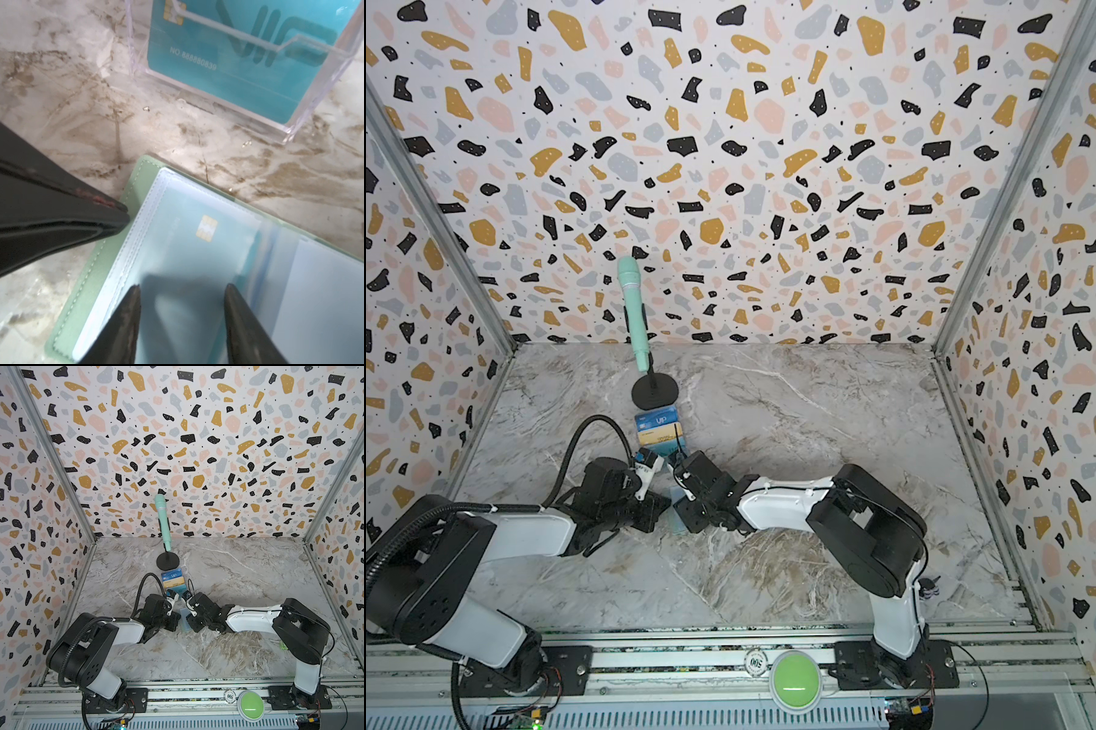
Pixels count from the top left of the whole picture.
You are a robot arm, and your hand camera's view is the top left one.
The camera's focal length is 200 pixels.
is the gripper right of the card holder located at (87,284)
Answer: yes
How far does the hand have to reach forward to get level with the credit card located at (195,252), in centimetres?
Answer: 1.4 centimetres.
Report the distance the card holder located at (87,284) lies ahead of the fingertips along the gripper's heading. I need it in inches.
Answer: 0.3 inches forward.
